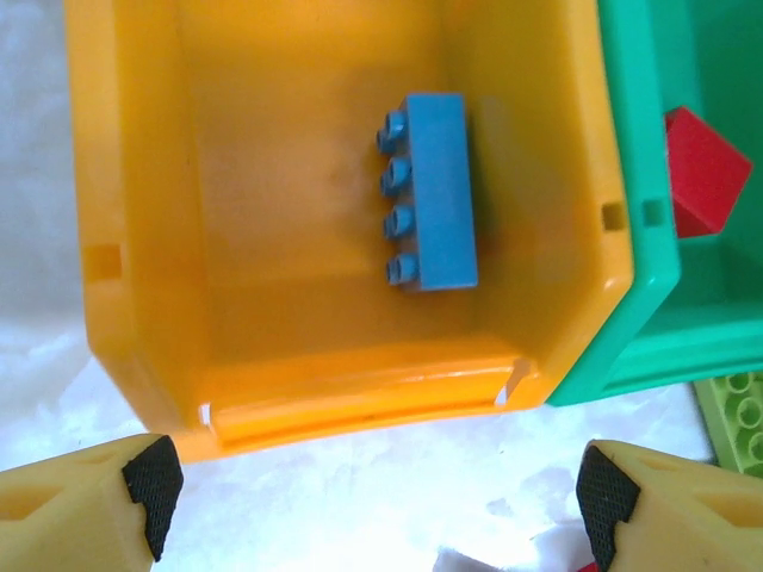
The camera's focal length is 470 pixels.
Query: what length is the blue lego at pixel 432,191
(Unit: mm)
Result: Around 64 mm.
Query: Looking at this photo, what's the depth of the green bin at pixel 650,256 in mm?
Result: Around 113 mm.
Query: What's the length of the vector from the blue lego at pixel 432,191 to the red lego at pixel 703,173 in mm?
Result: Around 103 mm.
